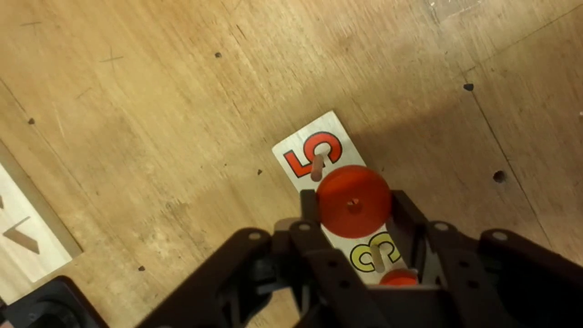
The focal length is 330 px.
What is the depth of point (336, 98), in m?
0.245
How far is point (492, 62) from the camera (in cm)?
22.7
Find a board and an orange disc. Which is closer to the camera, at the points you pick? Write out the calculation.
Board: at (320, 139), depth ≈ 25.1 cm
Orange disc: at (353, 192), depth ≈ 16.5 cm
Compare the depths: 16.5 < 25.1
Closer to the camera: orange disc
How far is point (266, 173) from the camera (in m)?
0.265
